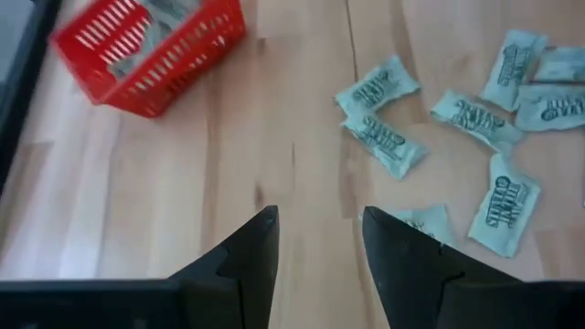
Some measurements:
Would a gripper nudging the packet at (500, 220) straight to the image's closest side edge push it right or left? Format: JSON
Answer: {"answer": "right"}
Someone sees this photo directly on a screen. Which half, right or left, should they look at to find the part of the red basket at (101, 37)? Format: JSON
Answer: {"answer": "left"}
If horizontal pixel positions are counted from the image's right edge, is the packet at (500, 220)'s value smaller or larger than the gripper's? Format: JSON
Answer: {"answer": "smaller"}
